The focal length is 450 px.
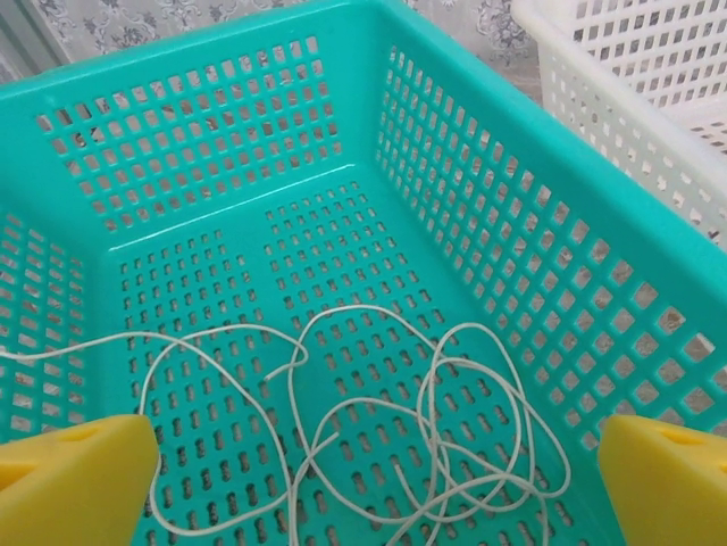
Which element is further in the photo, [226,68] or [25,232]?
[226,68]

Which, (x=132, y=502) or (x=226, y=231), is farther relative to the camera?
(x=226, y=231)

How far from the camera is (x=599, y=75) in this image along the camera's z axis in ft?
0.620

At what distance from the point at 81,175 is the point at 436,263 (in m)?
0.218

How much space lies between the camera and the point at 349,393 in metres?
0.219

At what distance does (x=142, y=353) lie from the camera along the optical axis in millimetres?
245

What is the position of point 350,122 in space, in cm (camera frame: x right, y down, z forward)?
(-1.3, -10.3, 30.2)

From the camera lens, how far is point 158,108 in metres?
0.260

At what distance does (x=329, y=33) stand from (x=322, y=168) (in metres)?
0.086

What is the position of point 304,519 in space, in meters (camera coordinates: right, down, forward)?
(-0.027, 0.104, 0.188)

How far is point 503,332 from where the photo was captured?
8.54 inches

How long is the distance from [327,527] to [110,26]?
0.442 meters

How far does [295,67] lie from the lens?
0.903ft

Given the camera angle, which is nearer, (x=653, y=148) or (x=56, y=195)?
(x=653, y=148)

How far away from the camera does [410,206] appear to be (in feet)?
0.906

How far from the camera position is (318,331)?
243mm

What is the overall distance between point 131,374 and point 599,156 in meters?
0.243

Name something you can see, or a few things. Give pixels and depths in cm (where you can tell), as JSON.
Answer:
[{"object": "pale cream cable", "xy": [432, 393]}, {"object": "teal basket", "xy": [454, 171], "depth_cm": 22.7}]
